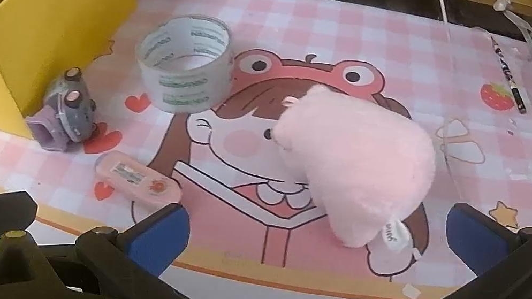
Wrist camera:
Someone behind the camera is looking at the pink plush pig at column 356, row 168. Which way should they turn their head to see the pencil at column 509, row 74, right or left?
right

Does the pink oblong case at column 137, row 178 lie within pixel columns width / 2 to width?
no

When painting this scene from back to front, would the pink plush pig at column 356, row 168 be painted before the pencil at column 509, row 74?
no

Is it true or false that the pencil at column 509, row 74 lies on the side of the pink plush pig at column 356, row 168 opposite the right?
false

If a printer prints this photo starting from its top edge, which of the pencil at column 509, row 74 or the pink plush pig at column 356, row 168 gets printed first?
the pencil

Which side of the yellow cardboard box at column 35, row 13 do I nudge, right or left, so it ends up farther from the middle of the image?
right

